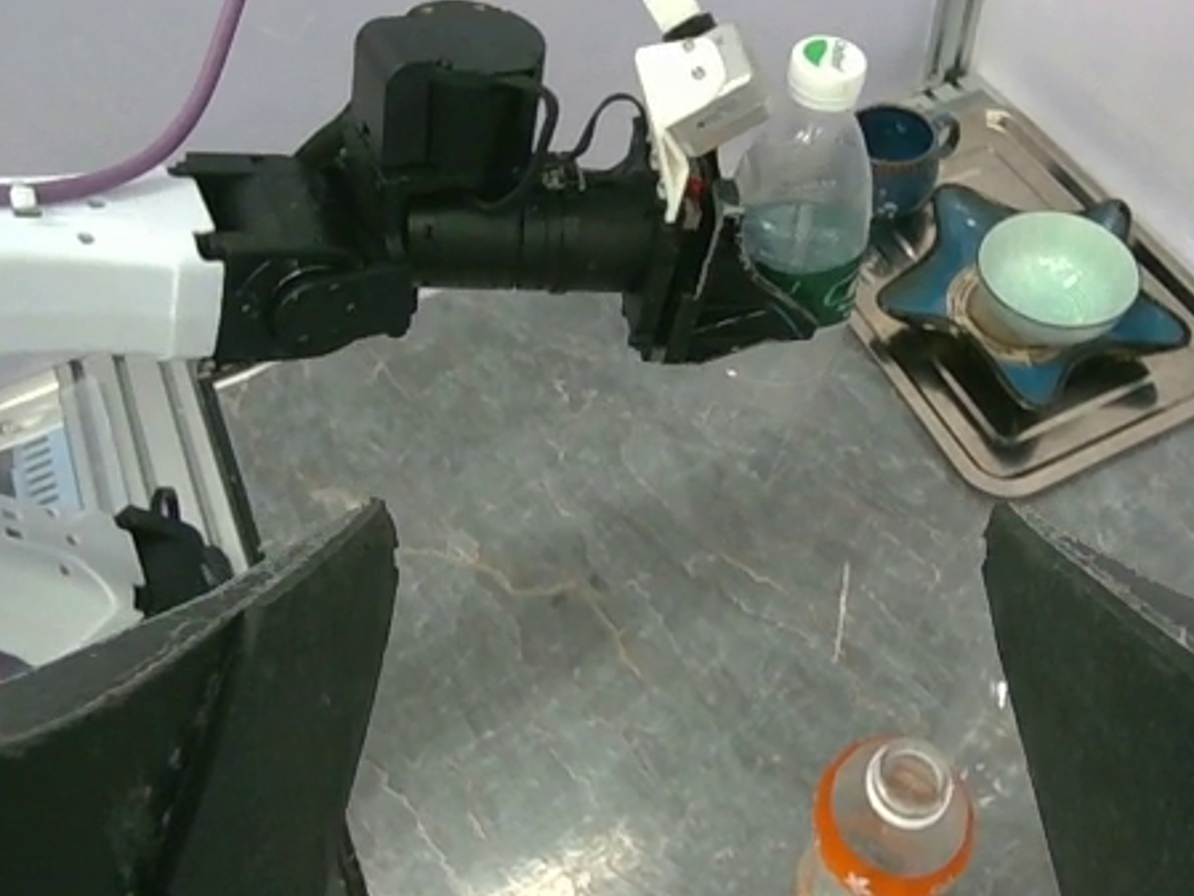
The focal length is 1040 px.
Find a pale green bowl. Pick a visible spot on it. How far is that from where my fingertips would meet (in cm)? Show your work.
Where the fingertips would meet: pixel (688, 530), depth ≈ 14.9 cm
Pale green bowl: pixel (1059, 275), depth ≈ 74.5 cm
Ahead = object depth - fingertip depth = 74.5 - 14.9 = 59.6 cm
Right of the fingertips ≈ 25.8 cm
Down from the fingertips ≈ -9.9 cm
Total distance = √(ahead² + right² + down²) = √(59.6² + 25.8² + (-9.9)²) = 65.7 cm
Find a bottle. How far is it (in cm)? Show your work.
Pixel: (894, 809)
Edge pixels: (813, 830), (963, 868)
Size in the image = √((963 - 813)² + (868 - 830)²) = 155 px
Actual size ≈ 5.9 cm
Distance from the camera = focal length × actual size / size in the image = 1040 × 5.9 / 155 = 39.6 cm
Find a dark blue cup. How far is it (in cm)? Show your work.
Pixel: (910, 142)
Edge pixels: (905, 108), (922, 205)
Size in the image = √((922 - 905)² + (205 - 108)²) = 98 px
Actual size ≈ 8.0 cm
Distance from the camera = focal length × actual size / size in the image = 1040 × 8.0 / 98 = 84.9 cm
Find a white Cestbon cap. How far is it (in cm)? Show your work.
Pixel: (828, 65)
Edge pixels: (788, 73), (865, 73)
Size in the image = 865 - 788 = 77 px
Actual size ≈ 3.2 cm
Distance from the camera = focal length × actual size / size in the image = 1040 × 3.2 / 77 = 43.2 cm
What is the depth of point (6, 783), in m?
0.066
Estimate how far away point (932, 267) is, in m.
0.774
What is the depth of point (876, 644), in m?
0.631
